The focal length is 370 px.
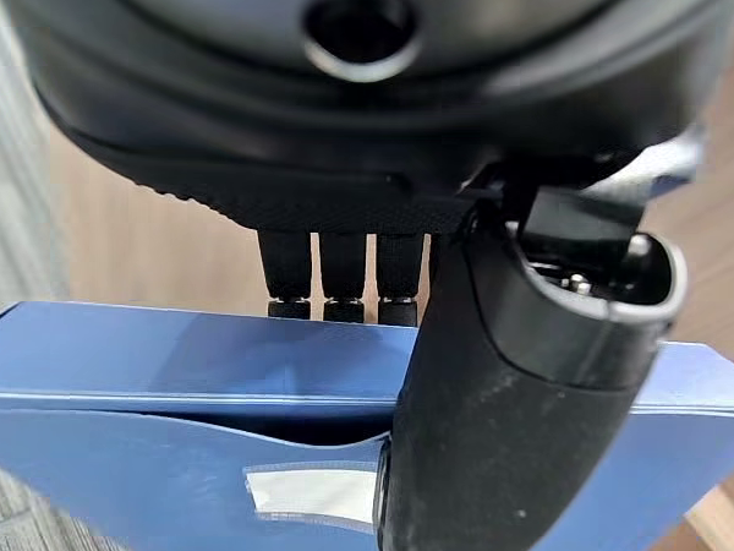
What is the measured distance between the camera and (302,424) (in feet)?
0.34

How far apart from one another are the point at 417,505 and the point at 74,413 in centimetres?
9.1

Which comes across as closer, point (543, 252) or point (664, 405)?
point (543, 252)

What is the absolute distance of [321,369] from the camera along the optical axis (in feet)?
0.35

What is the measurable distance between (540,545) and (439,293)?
0.16m

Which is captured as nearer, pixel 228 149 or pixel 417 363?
pixel 228 149

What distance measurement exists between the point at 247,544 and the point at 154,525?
1.41 inches

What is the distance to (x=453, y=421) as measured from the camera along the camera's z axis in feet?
0.24

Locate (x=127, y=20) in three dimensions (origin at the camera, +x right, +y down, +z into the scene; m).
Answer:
(-0.027, -0.028, 0.044)

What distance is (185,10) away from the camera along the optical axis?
0.04 metres

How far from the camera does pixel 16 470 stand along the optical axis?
4.41 inches

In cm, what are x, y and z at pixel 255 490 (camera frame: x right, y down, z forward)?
(-3.6, 6.9, 11.7)

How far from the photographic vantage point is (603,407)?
60 millimetres

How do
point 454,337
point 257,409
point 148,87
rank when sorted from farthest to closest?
point 257,409, point 454,337, point 148,87

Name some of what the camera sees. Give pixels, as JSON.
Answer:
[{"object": "blue folder", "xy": [157, 392]}]

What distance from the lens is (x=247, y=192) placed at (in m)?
0.06

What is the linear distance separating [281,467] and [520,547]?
68 mm

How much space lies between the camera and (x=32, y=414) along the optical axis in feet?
0.32
